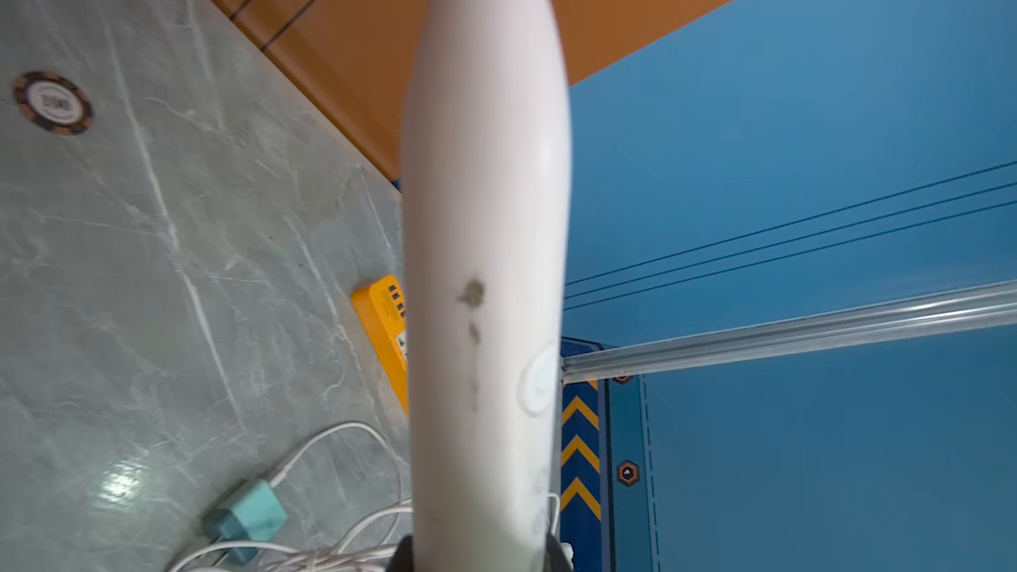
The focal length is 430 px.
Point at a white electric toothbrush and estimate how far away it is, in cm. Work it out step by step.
Position in the image: (485, 268)
Edges: (408, 319), (561, 319)
Apparent size = 561 - 408 = 153 px
Real size ≈ 2.0 cm
Depth = focal length × real size / apparent size = 430 × 2.0 / 153 = 5.6 cm
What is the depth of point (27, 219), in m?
0.272
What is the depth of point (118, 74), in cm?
33.0
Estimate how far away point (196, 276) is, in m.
0.351
